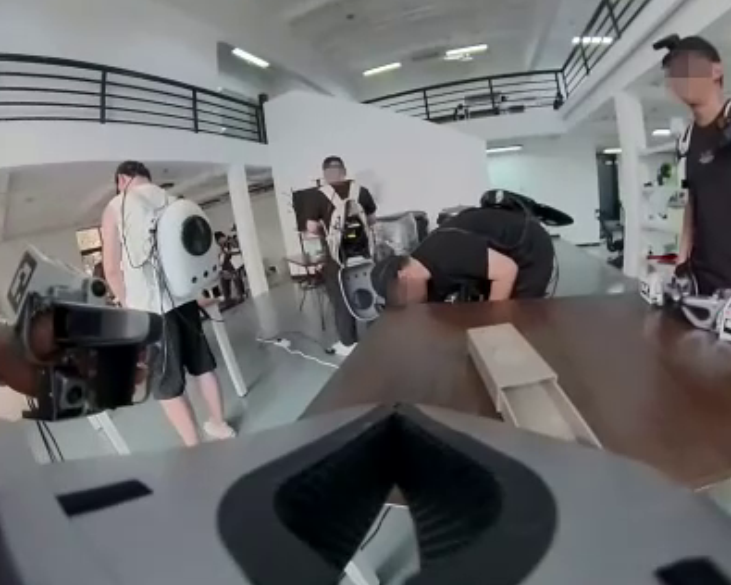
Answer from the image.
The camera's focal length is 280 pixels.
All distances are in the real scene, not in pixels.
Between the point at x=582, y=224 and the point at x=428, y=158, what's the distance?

406.1 centimetres

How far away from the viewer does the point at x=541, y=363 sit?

49.0 centimetres

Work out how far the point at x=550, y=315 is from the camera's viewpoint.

79.6 centimetres

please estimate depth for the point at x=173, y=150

339.8 centimetres

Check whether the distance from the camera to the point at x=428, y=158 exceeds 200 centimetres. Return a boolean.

True

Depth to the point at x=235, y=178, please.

441.9 centimetres

